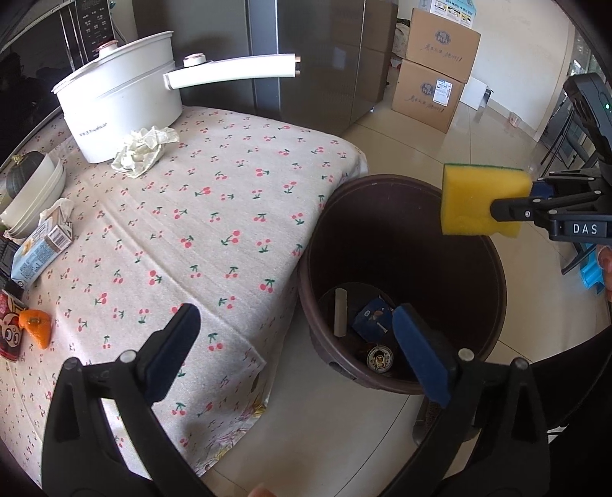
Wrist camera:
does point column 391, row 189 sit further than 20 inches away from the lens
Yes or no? no
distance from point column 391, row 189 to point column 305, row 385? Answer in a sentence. Measured in 3D, the distance from point column 391, row 189 to point column 305, row 385 is 15.0 inches.
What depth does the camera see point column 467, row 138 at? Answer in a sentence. The scene depth at point column 467, row 138 is 37.2 inches.
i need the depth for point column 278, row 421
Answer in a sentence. From where the picture was taken, point column 278, row 421 is about 13.8 inches away.
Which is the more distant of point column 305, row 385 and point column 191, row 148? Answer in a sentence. Of point column 305, row 385 and point column 191, row 148, the more remote from the camera is point column 305, row 385.
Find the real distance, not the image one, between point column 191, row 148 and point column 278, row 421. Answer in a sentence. A string stretched from point column 191, row 148 to point column 278, row 421 would measure 19.2 inches.
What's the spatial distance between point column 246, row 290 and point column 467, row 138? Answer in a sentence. Between point column 246, row 290 and point column 467, row 138, the distance is 54.7 inches.
